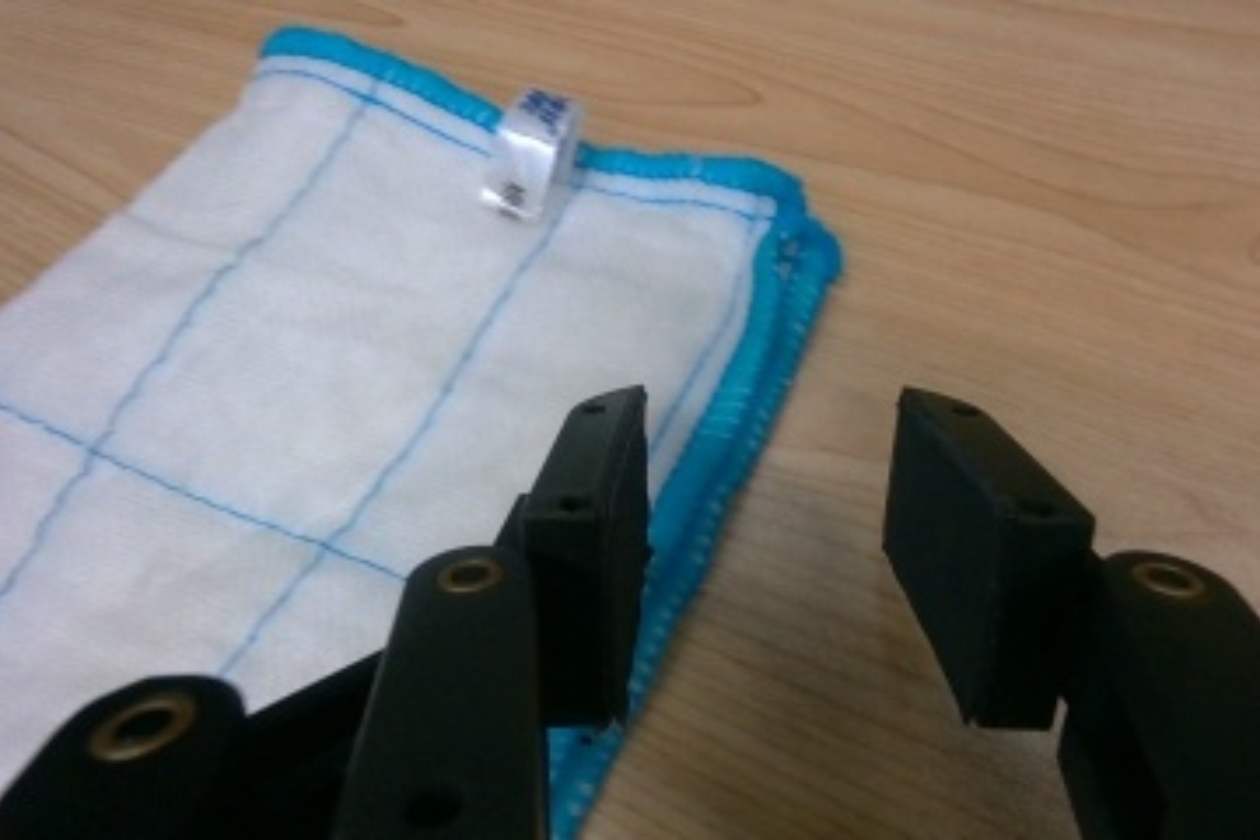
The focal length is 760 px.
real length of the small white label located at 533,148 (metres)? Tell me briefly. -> Around 0.025 m, longest side.
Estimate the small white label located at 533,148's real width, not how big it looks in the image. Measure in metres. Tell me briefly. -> About 0.015 m across.
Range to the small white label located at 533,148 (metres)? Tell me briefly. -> Depth: 0.142 m.
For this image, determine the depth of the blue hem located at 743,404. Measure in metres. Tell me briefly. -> Maybe 0.129 m.
